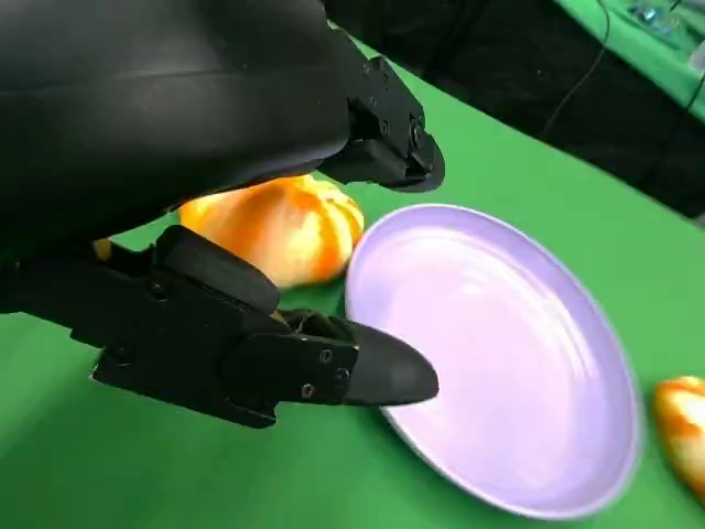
The plate less wide than 10 centimetres? (Y/N) Answer: N
